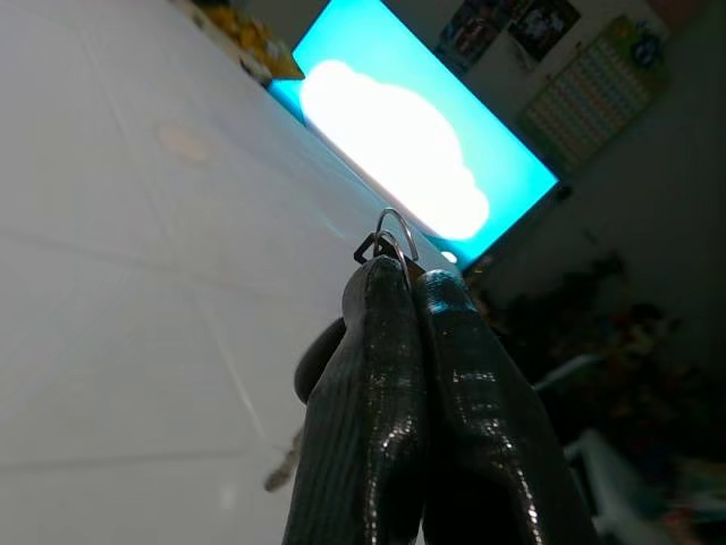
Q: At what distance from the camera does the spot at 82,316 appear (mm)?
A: 199 mm
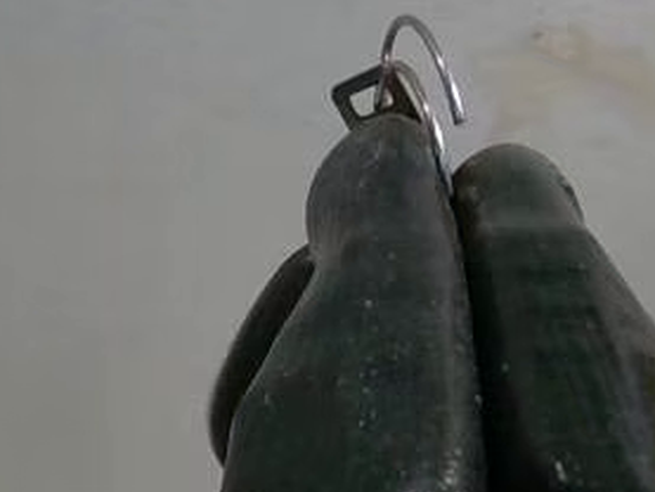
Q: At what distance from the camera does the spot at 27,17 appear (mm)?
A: 588 mm
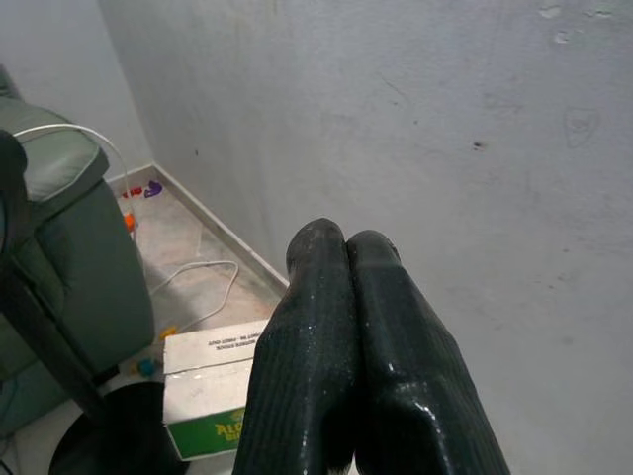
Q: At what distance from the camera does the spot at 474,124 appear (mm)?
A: 444 mm
